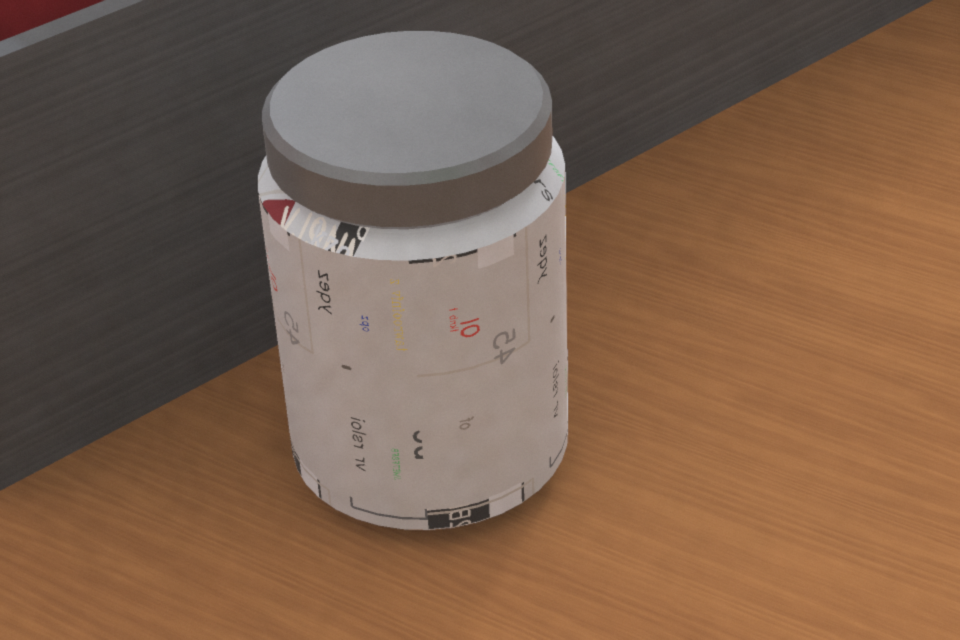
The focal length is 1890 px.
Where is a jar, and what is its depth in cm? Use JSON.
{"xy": [418, 276], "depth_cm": 42.4}
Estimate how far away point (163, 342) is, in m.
0.512
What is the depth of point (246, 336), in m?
0.533
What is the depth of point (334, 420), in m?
0.458
